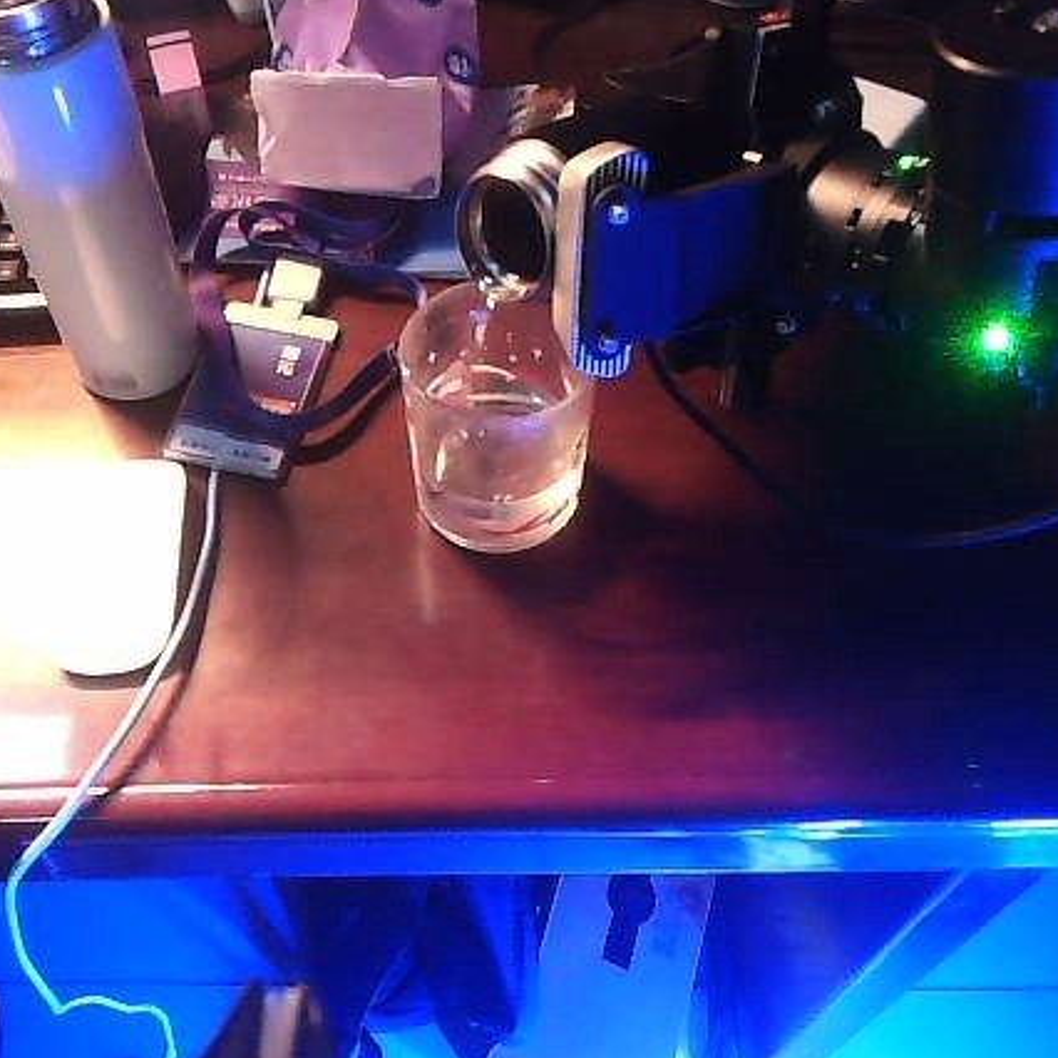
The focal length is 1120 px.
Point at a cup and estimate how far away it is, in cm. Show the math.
Position in the image: (475, 363)
Edge pixels: (407, 428), (589, 404)
Apparent size = sqrt((589 - 407)^2 + (428 - 404)^2) = 184 px
True size: about 7.4 cm
Depth = focal length * true size / apparent size = 1120 * 7.4 / 184 = 45.0 cm
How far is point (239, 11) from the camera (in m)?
0.753
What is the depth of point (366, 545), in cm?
50.3
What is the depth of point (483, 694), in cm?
45.6
